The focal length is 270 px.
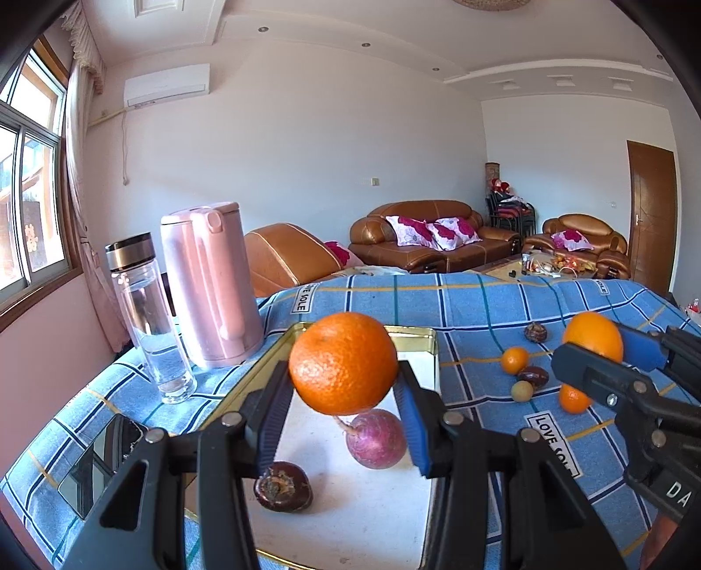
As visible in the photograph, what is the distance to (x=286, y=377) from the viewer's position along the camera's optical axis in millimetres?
104

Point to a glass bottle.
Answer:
(147, 315)

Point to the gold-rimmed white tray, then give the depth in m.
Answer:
(413, 337), 0.333 m

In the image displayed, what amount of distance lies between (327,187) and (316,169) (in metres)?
0.23

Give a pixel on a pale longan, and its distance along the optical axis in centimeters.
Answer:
(521, 391), 23.4 centimeters

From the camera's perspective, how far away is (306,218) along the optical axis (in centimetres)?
254.2

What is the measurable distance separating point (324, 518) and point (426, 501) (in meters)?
0.08

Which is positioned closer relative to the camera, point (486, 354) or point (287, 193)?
point (486, 354)

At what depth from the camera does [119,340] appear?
161.5 centimetres

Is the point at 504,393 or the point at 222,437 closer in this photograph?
the point at 222,437

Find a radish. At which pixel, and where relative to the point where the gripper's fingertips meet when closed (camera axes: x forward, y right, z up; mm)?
(376, 439), offset (49, 25, -69)

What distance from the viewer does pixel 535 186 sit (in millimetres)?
3113

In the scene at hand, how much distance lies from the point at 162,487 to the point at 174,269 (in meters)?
0.34

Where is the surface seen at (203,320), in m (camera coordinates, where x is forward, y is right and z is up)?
(0.335, -0.192, -0.029)

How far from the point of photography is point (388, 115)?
8.572ft

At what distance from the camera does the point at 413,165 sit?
2.98m

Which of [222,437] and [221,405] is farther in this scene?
[221,405]

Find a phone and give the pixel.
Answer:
[102, 462]

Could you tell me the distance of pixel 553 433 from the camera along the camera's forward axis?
18.4cm

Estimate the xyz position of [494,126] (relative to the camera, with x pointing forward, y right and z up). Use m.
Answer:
(3.303, 2.577, 2.957)

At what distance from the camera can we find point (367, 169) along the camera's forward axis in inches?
106.35

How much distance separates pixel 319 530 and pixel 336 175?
281.8 centimetres

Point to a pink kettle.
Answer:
(207, 284)
